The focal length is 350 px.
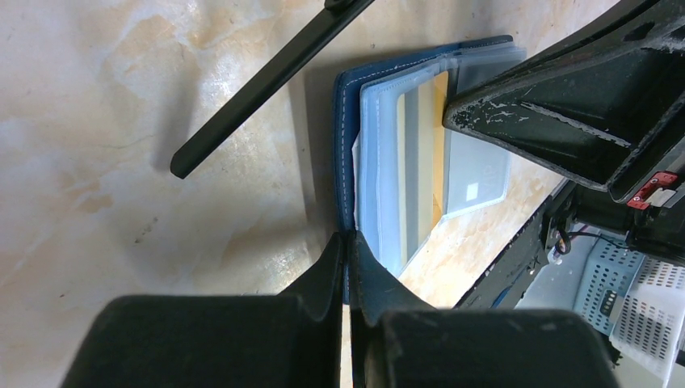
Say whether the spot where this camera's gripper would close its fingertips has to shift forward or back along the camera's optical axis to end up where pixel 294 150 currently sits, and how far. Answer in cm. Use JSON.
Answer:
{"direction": "back", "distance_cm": 1.9}

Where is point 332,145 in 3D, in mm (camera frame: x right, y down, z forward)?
(-6, -18, 130)

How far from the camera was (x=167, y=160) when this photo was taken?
0.100 m

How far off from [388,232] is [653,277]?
79.0 centimetres

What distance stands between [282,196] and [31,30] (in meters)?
0.081

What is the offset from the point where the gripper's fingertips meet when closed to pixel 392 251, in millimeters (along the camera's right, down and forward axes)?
(22, 9, 21)

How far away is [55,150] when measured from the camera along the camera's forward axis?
82 millimetres

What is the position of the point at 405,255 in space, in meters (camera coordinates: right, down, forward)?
(0.029, 0.032, 0.181)

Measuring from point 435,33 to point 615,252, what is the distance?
78.3cm

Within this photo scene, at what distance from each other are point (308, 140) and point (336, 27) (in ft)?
0.181

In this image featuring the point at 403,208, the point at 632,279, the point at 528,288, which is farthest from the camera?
the point at 632,279

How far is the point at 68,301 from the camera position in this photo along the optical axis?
0.093 m

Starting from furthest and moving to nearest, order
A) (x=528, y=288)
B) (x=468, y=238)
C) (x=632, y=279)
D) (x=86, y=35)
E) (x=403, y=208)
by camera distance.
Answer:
(x=632, y=279)
(x=528, y=288)
(x=468, y=238)
(x=403, y=208)
(x=86, y=35)

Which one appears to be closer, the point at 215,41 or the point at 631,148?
the point at 215,41

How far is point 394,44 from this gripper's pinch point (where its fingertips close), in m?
0.086

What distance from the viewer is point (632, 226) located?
0.400m

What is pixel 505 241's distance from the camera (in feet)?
1.117

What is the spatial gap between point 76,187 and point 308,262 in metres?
0.091

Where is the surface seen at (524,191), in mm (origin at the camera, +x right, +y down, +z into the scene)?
(171, -2, 337)

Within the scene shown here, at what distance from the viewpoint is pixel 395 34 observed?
5.82 inches

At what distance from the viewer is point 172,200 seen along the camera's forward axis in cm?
10.4

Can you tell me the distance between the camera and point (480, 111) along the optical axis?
16.5 cm

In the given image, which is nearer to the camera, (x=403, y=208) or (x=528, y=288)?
(x=403, y=208)

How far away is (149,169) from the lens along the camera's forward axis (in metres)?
0.097

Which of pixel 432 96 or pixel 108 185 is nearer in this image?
pixel 108 185

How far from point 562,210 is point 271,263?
0.408 meters

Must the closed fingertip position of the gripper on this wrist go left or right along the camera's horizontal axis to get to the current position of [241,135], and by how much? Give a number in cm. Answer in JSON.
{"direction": "left", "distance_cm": 3.5}
